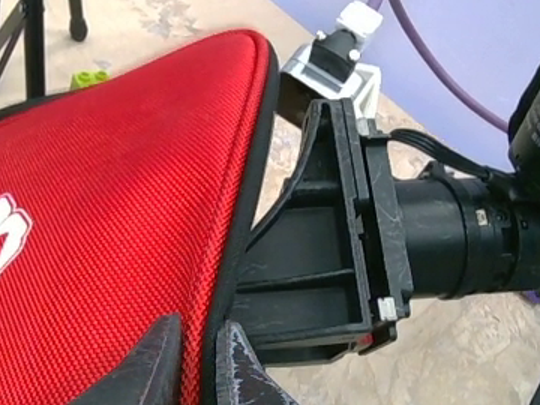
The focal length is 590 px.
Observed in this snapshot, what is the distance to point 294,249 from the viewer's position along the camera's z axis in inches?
9.42

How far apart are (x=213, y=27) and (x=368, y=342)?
1.887ft

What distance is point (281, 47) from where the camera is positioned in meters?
0.770

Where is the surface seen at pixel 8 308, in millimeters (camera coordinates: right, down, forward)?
(-81, 33, 175)

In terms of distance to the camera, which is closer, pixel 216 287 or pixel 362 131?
pixel 216 287

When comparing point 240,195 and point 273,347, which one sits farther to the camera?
point 273,347

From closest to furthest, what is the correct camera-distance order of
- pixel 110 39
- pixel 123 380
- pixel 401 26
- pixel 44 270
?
pixel 123 380 < pixel 44 270 < pixel 110 39 < pixel 401 26

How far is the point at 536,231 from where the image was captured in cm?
26.0

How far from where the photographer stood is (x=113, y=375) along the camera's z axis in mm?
101

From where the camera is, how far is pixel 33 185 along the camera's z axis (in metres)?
0.220

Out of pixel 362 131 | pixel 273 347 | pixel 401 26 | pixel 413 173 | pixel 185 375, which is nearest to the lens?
pixel 185 375

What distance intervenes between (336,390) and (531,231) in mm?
240

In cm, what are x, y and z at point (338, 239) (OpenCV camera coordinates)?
(2.7, 1.5, 24.1)

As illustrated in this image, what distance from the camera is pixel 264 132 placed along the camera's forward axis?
0.620ft

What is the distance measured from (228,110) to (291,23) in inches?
26.42

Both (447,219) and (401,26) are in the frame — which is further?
(401,26)

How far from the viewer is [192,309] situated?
0.141 metres

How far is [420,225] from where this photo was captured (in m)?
0.256

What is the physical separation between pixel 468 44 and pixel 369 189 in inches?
22.06

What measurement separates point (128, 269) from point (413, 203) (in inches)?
5.65

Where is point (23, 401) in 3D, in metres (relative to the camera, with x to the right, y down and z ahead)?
(-0.066, 0.053, 0.149)

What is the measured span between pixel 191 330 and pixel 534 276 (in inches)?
7.55

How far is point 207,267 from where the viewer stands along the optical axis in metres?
0.148
